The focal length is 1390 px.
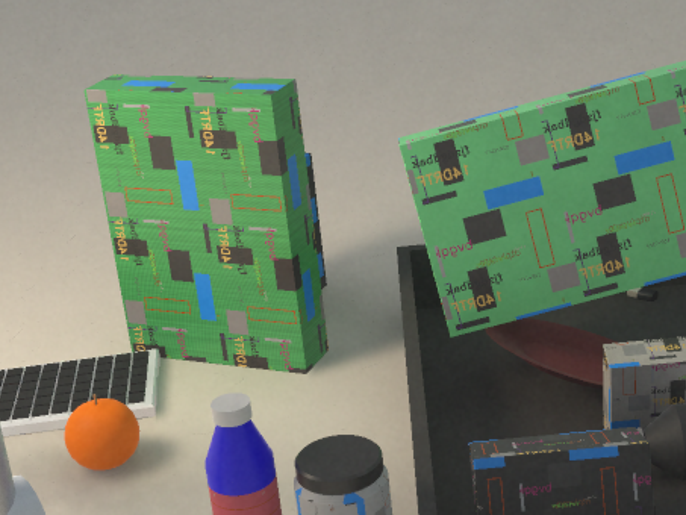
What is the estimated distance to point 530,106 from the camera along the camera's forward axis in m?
1.318

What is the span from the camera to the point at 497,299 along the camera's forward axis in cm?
133.3

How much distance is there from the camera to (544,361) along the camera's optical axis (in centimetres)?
131.7

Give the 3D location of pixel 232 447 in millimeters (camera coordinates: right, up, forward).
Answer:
(-83, -143, 1049)

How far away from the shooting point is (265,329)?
4.715 ft

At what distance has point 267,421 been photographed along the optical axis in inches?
53.38

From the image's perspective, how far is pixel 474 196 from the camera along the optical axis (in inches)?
51.67

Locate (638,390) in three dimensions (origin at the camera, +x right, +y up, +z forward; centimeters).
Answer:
(25.7, -11.5, 119.8)

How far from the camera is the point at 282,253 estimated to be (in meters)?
1.391

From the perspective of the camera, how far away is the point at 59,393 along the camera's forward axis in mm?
1422

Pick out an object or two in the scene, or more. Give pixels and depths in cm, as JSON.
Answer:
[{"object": "box", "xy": [562, 488], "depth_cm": 107.1}]

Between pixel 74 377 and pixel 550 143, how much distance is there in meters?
0.551
